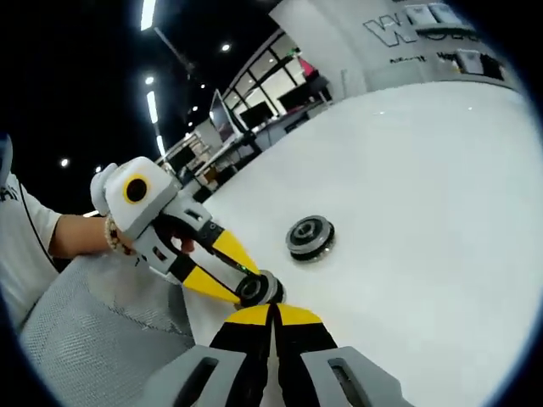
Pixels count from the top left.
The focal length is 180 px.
### Can you tell how far point (143, 93) is from the camera, in cm? Digits only.
182.8

### Which is closer to the camera if you compare point (343, 331) and point (349, 151)?
point (343, 331)

### Looking at this photo, what's the depth of point (396, 152), in cm? Digits only.
19.5

### Looking at this photo, what's the depth of point (137, 235), in cm? Digits only.
14.1

### Which of point (367, 230) and point (169, 132) is at the greater distance from the camera?
point (169, 132)

